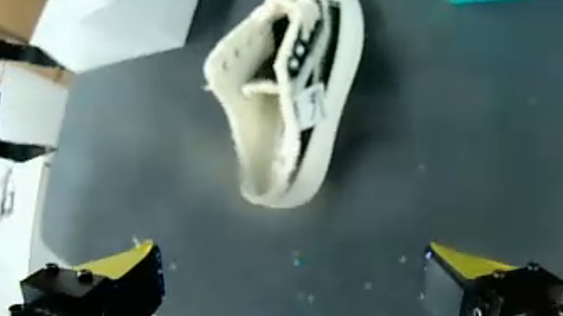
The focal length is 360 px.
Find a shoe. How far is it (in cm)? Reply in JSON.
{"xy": [281, 73], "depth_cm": 28.2}
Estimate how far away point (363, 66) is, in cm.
35.8
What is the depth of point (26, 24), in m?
1.084
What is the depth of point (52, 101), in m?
1.320
